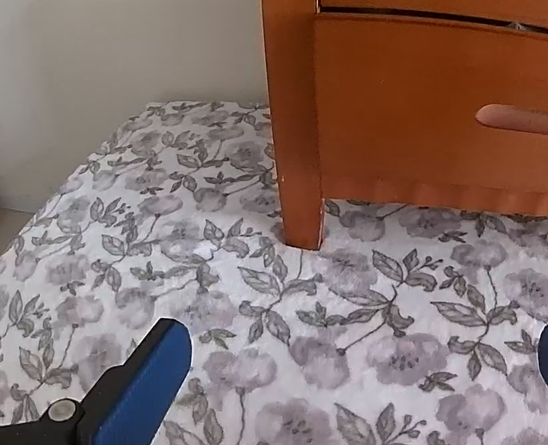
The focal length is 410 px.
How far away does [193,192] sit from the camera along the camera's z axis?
58.5 centimetres

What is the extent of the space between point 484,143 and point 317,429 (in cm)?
28.5

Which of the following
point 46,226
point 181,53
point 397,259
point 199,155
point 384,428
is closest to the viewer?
point 384,428

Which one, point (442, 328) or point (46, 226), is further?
point (46, 226)

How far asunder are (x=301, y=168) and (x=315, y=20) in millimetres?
155

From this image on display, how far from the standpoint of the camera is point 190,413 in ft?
1.12

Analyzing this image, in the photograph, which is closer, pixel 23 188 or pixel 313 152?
pixel 313 152

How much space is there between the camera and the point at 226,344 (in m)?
0.39

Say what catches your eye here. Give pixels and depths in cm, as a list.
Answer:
- floral-sheeted mattress [296,280]: 44.2 cm

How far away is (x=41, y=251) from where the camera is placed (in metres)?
0.53

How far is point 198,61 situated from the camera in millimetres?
778

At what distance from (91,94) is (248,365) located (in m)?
0.82

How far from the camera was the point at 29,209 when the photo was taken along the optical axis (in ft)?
4.44

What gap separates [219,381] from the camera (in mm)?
364

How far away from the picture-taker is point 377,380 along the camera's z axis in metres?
0.34

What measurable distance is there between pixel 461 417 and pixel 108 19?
93.3cm

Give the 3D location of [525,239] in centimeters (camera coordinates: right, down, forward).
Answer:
(30.6, 2.4, 43.6)

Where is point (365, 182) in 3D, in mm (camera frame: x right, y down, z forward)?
(89, -39, 393)
